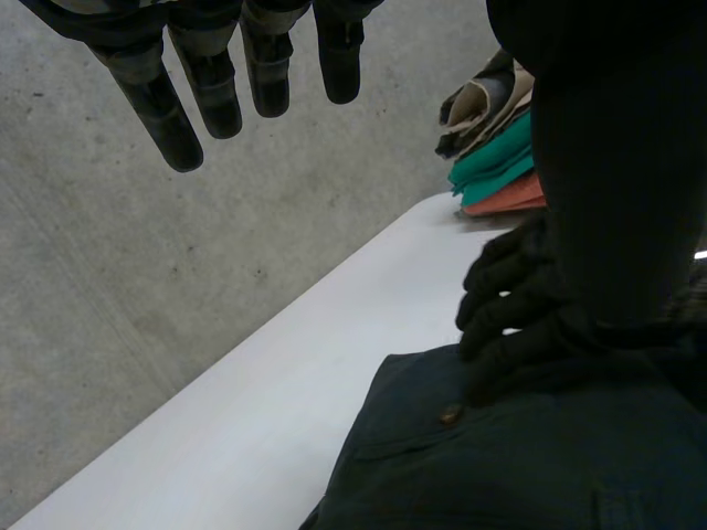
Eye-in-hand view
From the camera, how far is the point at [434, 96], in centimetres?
Somewhere near 102.0 centimetres.
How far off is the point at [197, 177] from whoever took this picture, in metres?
It's about 0.659 metres away.
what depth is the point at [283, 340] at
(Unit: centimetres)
That's 61.5 centimetres.
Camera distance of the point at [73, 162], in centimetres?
It's 55.6 centimetres away.
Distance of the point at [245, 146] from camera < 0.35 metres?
no
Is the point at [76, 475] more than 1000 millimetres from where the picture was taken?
no
